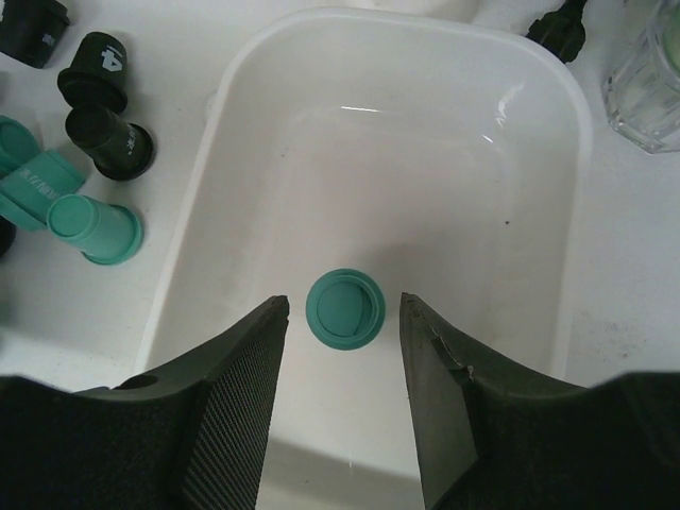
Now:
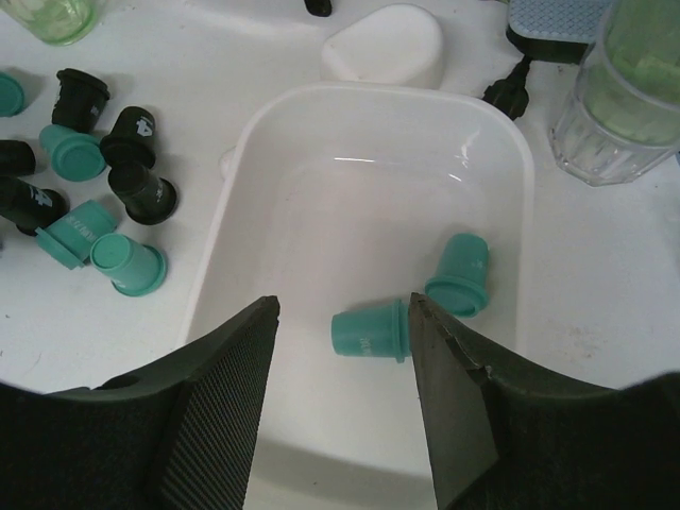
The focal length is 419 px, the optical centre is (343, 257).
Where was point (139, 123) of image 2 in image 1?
[105, 55]
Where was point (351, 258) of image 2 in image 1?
[356, 230]
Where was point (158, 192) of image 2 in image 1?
[130, 143]
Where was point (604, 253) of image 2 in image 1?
[655, 235]
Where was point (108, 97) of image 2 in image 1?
[68, 23]
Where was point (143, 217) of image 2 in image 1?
[113, 172]
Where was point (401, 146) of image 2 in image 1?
[422, 94]
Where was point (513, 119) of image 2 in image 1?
[565, 64]
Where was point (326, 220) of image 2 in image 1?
[329, 182]
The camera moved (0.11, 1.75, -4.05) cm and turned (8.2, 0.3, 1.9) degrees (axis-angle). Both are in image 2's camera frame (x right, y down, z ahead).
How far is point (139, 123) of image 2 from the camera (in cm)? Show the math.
Match in image 1: (105, 55)
Lens distortion: small
Corrected for the turn = (105, 55) rotated by (-8.2, -0.3, -1.9) degrees = (110, 132)
Parallax in x = 110 - 139 = -29 px
Pixels from centre = 110 - 343 = -233 px
Depth = (focal length · move right - pixels from centre · move ahead) / parallax = (419 · 0.11 - (-233) · (-4.05)) / (-29) = (46.09 - 943.65) / (-29) = -897.56 / (-29) = 31.0 cm
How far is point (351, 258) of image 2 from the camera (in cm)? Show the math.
Match in image 1: (356, 230)
Lens distortion: small
Corrected for the turn = (356, 230) rotated by (-8.2, -0.3, -1.9) degrees = (354, 290)
Parallax in y = 290 - 258 = 32 px
Pixels from centre = 290 - 257 = 33 px
Depth = (focal length · move down - pixels from centre · move ahead) / parallax = (419 · 1.75 - 33 · (-4.05)) / 32 = (733.25 - (-133.65)) / 32 = 866.9 / 32 = 27.1 cm
